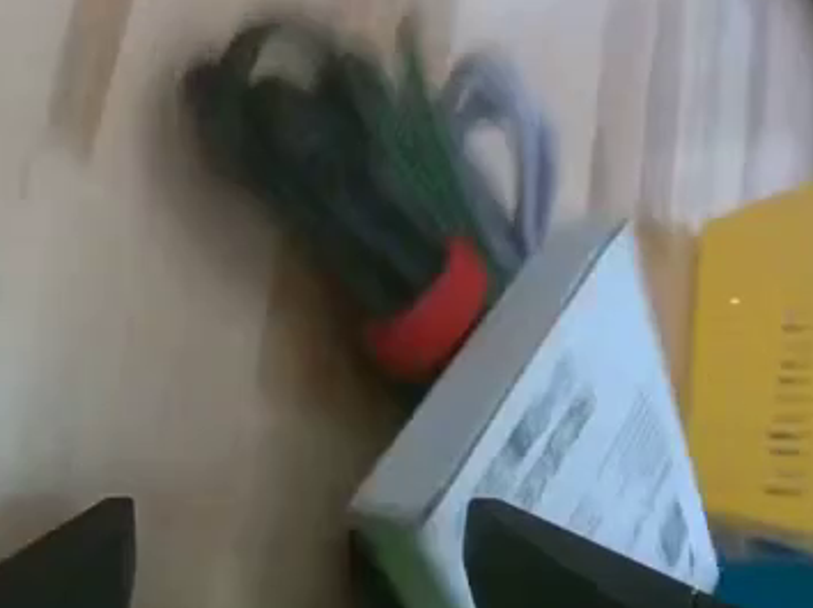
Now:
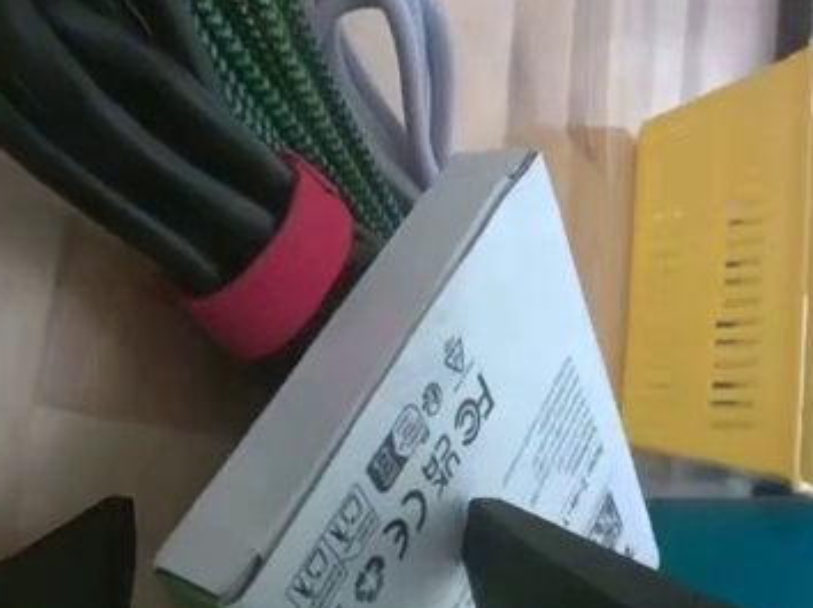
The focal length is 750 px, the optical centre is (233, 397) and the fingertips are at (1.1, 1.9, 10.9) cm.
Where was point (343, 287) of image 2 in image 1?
[476, 321]
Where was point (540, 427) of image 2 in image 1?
[624, 438]
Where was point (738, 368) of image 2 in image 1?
[792, 450]
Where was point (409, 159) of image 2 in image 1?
[521, 231]
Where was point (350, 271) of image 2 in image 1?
[482, 310]
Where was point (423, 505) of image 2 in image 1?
[542, 483]
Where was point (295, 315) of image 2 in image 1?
[450, 334]
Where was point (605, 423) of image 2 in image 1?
[673, 445]
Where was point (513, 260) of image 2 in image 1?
[604, 306]
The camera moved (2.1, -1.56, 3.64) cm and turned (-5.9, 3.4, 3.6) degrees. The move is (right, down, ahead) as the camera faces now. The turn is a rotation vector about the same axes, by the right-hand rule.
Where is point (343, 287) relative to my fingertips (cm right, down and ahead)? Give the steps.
Same point in image 1: (476, 321)
Lens distortion: small
With the camera's turn undone = (476, 321) rotated by (5.9, -3.4, -3.6) degrees = (424, 230)
Parallax in x = 424 - 343 = 81 px
Pixels from centre = 424 - 233 = 191 px
Depth = (focal length × move right - pixels from centre × move ahead) / parallax = (750 × 2.1 - 191 × 3.64) / 81 = (1575 - 695.24) / 81 = 879.76 / 81 = 10.9 cm
Right of the camera = (x - centre x) × depth / focal length = (343 - 233) × 10.9 / 750 = 1.6 cm
Down from the camera = (y - centre y) × depth / focal length = (287 - 397) × 10.9 / 750 = -1.6 cm
From the fingertips = (right, down, depth) - fingertips = (1.6, -1.6, 10.9) - (1.1, 1.9, 10.9) = (0.5, -3.5, 0.0) cm
Between the fingers? no
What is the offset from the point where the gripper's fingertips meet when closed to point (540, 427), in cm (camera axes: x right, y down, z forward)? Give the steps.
Same point in image 1: (624, 438)
Lens distortion: small
With the camera's turn undone = (624, 438) rotated by (5.9, -3.4, -3.6) degrees = (569, 338)
Parallax in y = 338 - 427 = -89 px
Pixels from centre = 338 - 397 = -59 px
Depth = (focal length × move down - pixels from centre × move ahead) / parallax = (750 × (-1.56) - (-59) × 3.64) / (-89) = (-1170 - (-214.76)) / (-89) = -955.24 / (-89) = 10.7 cm
Right of the camera = (x - centre x) × depth / focal length = (540 - 233) × 10.7 / 750 = 4.4 cm
Down from the camera = (y - centre y) × depth / focal length = (427 - 397) × 10.7 / 750 = 0.4 cm
From the fingertips = (right, down, depth) - fingertips = (4.4, 0.4, 10.7) - (1.1, 1.9, 10.9) = (3.3, -1.5, -0.2) cm
Between the fingers? maybe
